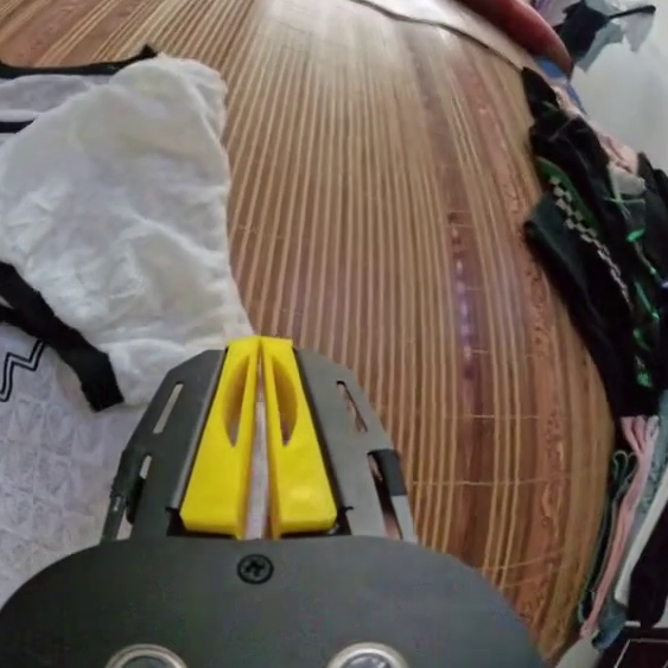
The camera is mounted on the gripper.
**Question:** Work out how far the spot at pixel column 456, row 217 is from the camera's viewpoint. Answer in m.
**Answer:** 0.374 metres.

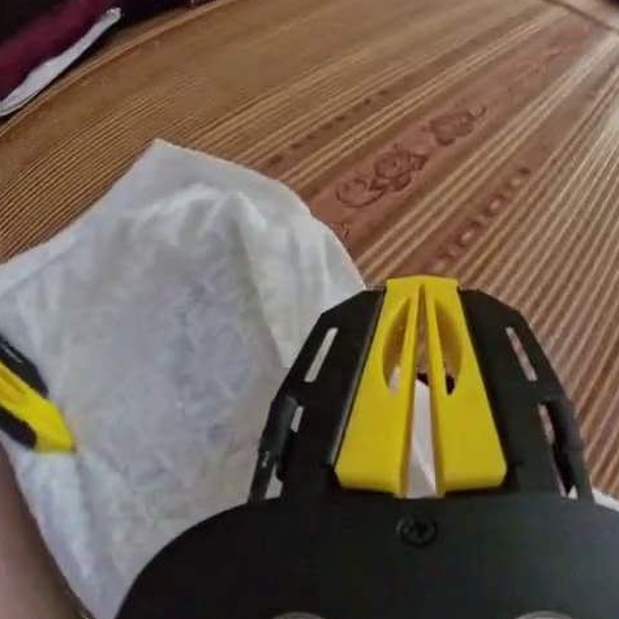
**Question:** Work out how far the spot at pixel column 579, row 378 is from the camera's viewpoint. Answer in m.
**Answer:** 0.233 metres.

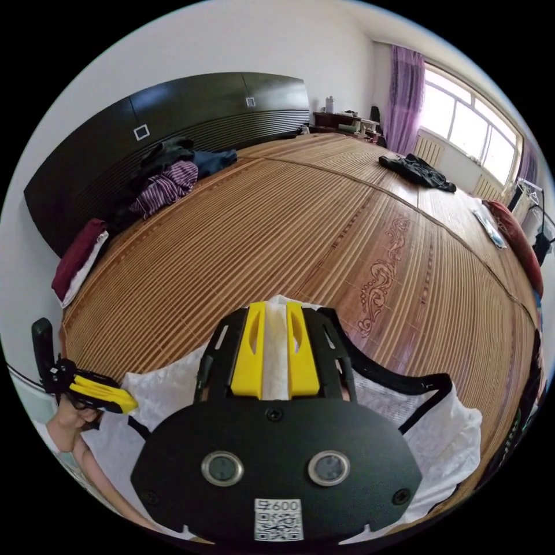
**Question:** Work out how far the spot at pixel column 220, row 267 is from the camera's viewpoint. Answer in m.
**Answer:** 0.321 metres.

